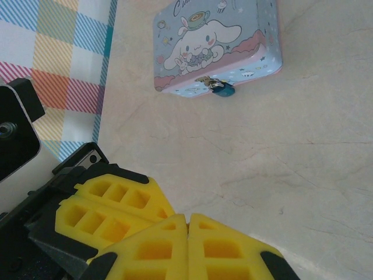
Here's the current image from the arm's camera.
What's the depth of the cartoon tin located at x=216, y=41 in this frame?
A: 0.09 m B: 0.28 m C: 0.50 m D: 0.16 m
B

What's the depth of the table located at x=303, y=175 in this frame?
A: 0.48 m B: 0.27 m C: 0.16 m
B

What's the depth of point x=331, y=118 in this frame?
A: 0.46 m B: 0.26 m C: 0.14 m
B

What's the depth of point x=267, y=37 in this frame?
A: 0.03 m B: 0.06 m C: 0.26 m D: 0.12 m
C

What's the depth of point x=288, y=178 in this frame?
A: 0.28 m B: 1.17 m C: 0.58 m
A

What's the depth of point x=340, y=83 in this frame?
A: 0.25 m B: 0.55 m C: 1.22 m
A

Which is nearer in depth, point x=367, y=138 or point x=86, y=72?
A: point x=367, y=138 B: point x=86, y=72
A

